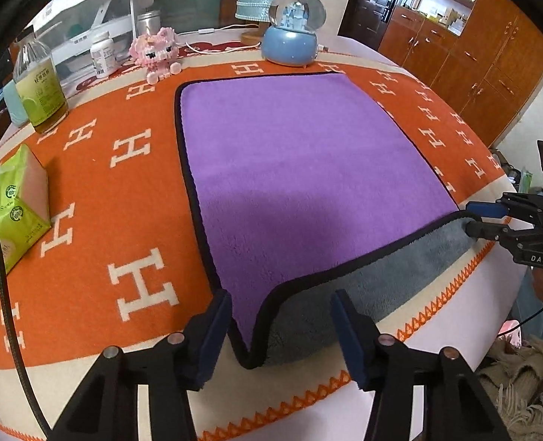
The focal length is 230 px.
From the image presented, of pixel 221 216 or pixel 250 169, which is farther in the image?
pixel 250 169

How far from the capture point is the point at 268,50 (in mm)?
325

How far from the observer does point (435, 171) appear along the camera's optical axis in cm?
25.5

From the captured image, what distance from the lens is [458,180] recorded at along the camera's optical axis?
0.258 metres

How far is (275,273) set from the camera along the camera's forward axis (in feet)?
0.500

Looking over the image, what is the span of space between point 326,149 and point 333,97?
127 millimetres

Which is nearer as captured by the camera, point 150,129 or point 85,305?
point 85,305

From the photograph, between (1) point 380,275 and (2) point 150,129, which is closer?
(1) point 380,275

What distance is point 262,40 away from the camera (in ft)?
1.056

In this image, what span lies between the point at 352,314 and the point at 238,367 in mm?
82

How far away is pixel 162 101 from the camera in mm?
250

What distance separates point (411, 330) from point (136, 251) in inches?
8.82

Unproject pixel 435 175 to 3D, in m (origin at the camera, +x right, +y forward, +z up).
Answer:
(0.214, 0.242, 0.063)

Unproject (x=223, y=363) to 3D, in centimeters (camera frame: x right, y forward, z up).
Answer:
(-3.0, 12.1, -8.8)

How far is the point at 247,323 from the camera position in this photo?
0.133 metres

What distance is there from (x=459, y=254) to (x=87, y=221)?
0.359 m

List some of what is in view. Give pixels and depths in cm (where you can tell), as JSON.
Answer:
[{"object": "grey underside", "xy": [373, 279], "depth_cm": 15.3}, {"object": "purple towel", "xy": [298, 163], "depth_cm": 20.7}, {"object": "bottle", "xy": [42, 92]}, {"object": "blue snow globe", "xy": [295, 32]}, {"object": "green tissue pack", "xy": [10, 216]}, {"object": "pink toy", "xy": [156, 55]}]

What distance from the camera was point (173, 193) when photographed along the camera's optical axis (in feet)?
0.590
